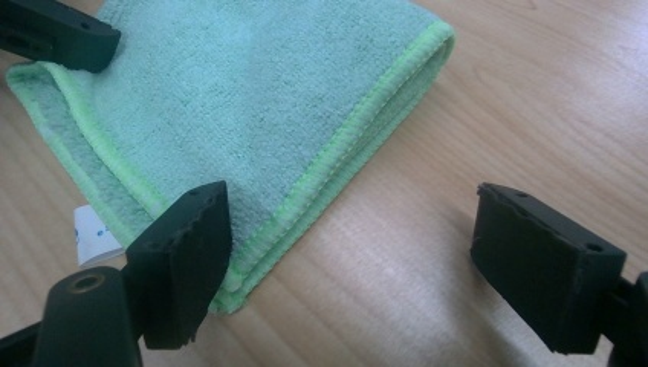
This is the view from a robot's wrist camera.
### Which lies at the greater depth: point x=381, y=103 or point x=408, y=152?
Probably point x=408, y=152.

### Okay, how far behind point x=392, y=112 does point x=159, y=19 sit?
Depth difference is 29 millimeters.

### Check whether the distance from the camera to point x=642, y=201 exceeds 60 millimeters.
Yes

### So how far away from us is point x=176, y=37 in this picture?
Close to 125 millimeters.

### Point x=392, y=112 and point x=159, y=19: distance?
Somewhere around 99 millimeters.

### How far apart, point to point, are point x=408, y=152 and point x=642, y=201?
They're about 76 millimeters apart.

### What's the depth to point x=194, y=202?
Estimated at 78 millimeters.

